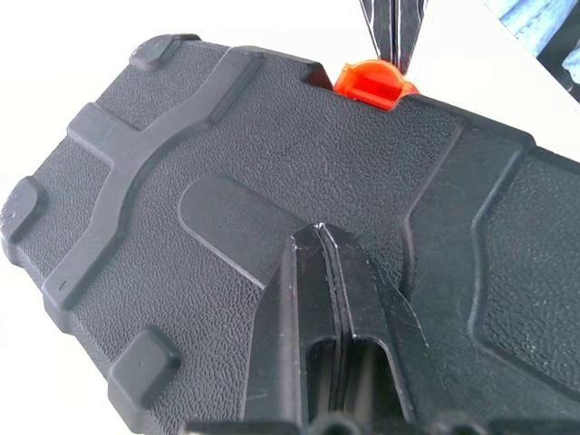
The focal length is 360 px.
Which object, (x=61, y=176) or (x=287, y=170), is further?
(x=61, y=176)

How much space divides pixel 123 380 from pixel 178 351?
0.065 ft

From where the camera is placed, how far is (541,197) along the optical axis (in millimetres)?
96

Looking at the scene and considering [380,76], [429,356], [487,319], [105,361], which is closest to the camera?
[429,356]

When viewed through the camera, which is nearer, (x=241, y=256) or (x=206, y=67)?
(x=241, y=256)

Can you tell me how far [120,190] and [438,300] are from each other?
0.373 ft

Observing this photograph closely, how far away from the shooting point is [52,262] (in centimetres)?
13.5

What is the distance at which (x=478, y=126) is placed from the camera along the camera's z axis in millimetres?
100

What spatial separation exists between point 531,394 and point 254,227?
87mm

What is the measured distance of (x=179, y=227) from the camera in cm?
12.3

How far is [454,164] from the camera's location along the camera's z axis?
0.10m

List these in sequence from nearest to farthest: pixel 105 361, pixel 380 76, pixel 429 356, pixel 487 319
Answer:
pixel 429 356 → pixel 487 319 → pixel 105 361 → pixel 380 76

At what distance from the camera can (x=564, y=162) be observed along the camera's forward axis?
99 mm

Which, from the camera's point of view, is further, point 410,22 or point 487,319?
point 410,22

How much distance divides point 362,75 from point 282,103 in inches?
1.63

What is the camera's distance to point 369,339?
59 mm

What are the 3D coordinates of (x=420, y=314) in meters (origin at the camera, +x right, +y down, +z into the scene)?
(0.034, 0.025, 0.093)

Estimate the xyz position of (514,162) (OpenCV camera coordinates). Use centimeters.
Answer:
(6.2, -1.5, 9.8)

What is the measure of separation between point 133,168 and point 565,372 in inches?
5.64

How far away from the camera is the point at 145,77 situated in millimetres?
164

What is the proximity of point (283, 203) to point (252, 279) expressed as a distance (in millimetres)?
27

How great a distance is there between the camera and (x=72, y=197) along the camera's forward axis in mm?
148

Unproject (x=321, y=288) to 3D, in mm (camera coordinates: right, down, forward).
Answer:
(6, 14, 72)
